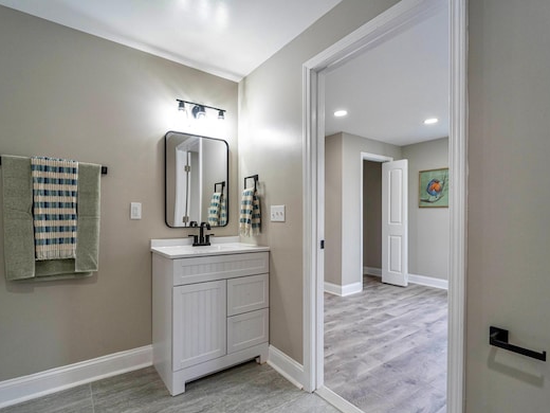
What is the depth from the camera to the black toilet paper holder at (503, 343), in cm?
98.8
